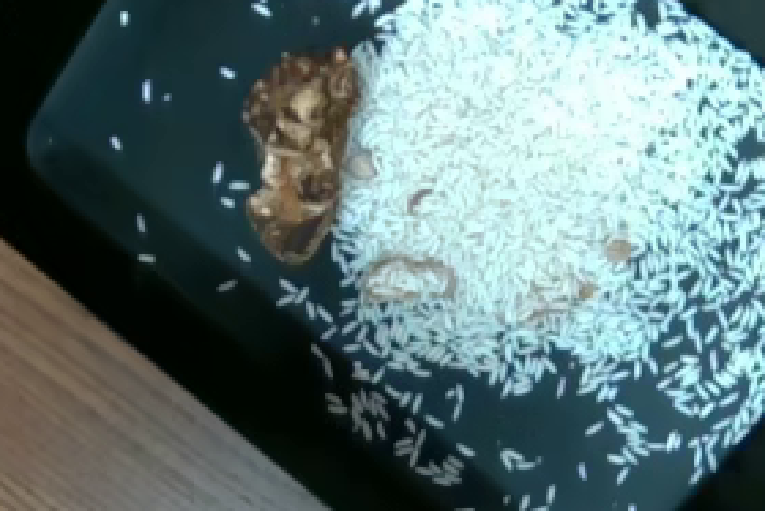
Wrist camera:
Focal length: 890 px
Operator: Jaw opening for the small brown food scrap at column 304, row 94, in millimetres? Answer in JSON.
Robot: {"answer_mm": 26}
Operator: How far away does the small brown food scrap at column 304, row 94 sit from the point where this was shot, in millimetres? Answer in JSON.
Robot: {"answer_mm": 254}
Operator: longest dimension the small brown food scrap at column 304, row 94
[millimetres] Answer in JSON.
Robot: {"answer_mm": 59}
